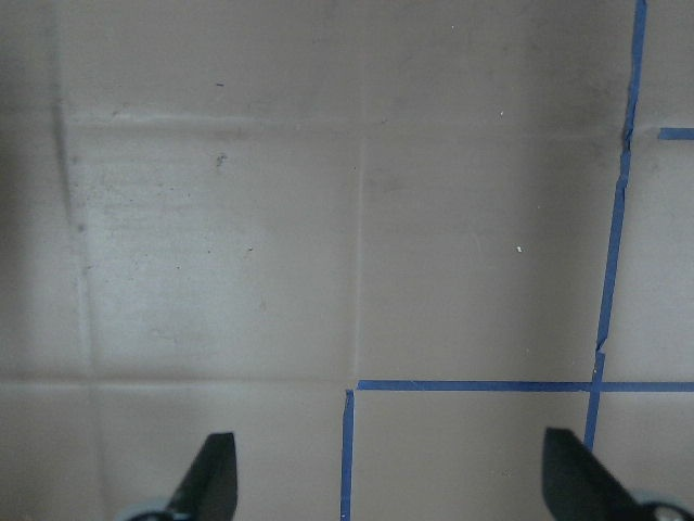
Query: Distance of the surface at (512, 316) from the lens, in cm? Roughly is fine.
Result: Approximately 47 cm
Query: How distant is the surface at (360, 297) from the surface at (512, 316), in cm? Roughly is fine.
Result: Approximately 14 cm
Query: Depth of the surface at (666, 276) from the viewer, in cm? Roughly is fine.
Result: Approximately 47 cm
Query: What depth does the camera see the surface at (360, 297) at, in cm? Roughly is fine.
Result: Approximately 46 cm
Query: How far is the surface at (1, 431) from where the picture was taken, in cm? Roughly is fine.
Result: Approximately 48 cm
Query: the camera and the surface at (139, 364) more than 90 cm apart? (Y/N)
Result: N
